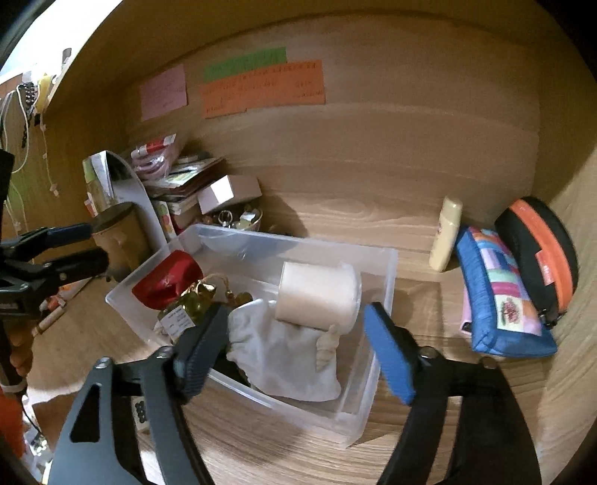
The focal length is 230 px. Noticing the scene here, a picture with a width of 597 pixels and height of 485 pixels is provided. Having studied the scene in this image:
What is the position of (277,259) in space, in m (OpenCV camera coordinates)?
(-0.020, 0.013, 0.268)

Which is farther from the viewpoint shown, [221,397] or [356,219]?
[356,219]

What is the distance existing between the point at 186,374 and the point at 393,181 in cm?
30.6

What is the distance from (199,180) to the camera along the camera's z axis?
32.5cm

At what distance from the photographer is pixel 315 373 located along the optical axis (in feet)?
0.523

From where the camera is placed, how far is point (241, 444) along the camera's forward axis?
132 millimetres

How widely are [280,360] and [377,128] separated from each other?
0.912 feet

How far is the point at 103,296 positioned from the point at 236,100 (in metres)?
0.388

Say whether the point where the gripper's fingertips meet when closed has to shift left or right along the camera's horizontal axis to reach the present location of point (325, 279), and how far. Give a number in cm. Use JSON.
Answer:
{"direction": "right", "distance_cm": 2.4}

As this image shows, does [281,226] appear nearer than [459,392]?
No

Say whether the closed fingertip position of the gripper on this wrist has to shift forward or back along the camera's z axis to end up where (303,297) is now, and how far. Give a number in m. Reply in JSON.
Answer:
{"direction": "forward", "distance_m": 0.054}

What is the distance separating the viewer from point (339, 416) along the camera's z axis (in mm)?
148

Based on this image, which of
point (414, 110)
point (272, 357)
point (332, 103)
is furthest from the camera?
point (332, 103)

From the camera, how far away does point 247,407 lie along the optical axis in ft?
0.529

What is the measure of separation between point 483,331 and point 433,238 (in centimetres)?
18.6

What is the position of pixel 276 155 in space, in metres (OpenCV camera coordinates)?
(-0.027, -0.138, 0.322)

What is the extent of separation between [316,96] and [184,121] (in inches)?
9.50

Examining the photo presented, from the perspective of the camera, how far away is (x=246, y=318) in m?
0.181

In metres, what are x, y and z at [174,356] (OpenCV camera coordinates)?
(-0.043, 0.038, 0.068)

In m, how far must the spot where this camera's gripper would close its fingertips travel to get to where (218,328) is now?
0.048

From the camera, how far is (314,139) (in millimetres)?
289

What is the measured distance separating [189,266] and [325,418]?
0.633 ft

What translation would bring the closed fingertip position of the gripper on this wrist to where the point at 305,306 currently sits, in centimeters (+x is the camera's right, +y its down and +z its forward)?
(0.7, 1.0, 5.3)

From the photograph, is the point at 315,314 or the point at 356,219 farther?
the point at 356,219

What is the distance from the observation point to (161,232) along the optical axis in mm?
322

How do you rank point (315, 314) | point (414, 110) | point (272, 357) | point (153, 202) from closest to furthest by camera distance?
point (272, 357) < point (315, 314) < point (414, 110) < point (153, 202)

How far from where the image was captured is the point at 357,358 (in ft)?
0.634
